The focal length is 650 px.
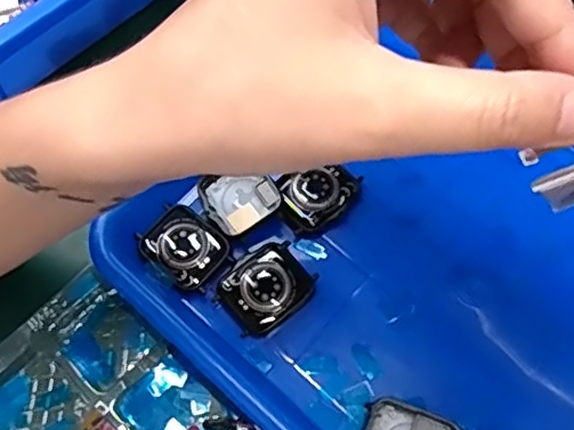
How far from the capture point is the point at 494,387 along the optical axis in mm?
319

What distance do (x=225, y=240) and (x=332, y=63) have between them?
20.2 cm

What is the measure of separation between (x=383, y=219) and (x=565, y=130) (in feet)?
0.635

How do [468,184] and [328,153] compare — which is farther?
[468,184]

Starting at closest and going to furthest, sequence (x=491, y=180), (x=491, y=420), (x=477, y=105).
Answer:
(x=477, y=105), (x=491, y=420), (x=491, y=180)

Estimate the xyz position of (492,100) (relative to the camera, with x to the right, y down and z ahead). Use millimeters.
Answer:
(44, -25, 144)

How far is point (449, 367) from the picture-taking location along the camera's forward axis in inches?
12.69

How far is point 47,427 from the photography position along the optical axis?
316 mm

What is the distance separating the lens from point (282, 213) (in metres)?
0.335

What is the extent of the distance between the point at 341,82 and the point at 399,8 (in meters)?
0.074

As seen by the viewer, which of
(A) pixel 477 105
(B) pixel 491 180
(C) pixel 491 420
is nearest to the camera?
(A) pixel 477 105

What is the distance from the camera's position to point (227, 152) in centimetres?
14.9

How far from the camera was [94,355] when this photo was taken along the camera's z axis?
1.085 ft

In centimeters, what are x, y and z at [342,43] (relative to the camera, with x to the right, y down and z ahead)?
(1.2, -3.7, 14.1)

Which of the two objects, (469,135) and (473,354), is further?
(473,354)

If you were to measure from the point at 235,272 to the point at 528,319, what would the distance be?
14.4cm

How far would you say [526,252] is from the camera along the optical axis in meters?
0.335

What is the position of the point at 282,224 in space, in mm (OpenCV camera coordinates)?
(-3, 5, 336)

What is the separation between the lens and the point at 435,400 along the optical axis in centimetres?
31.7

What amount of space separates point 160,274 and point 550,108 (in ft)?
0.725

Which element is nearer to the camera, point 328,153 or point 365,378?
point 328,153

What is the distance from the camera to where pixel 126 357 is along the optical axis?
33.0cm

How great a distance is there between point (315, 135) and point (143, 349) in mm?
223
